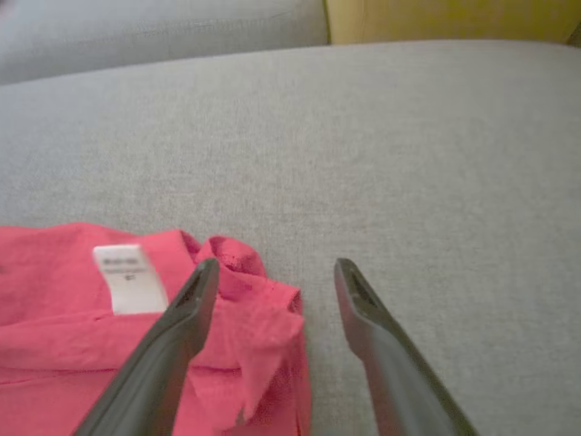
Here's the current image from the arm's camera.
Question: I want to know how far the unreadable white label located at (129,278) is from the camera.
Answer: Estimated at 0.12 meters.

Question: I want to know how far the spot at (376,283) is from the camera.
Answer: Estimated at 0.16 meters.

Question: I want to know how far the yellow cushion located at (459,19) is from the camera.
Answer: Estimated at 0.38 meters.

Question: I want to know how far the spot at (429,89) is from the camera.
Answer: Estimated at 0.25 meters.

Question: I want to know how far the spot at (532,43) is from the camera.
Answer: Estimated at 0.30 meters.

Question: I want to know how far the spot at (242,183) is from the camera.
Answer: Estimated at 0.20 meters.

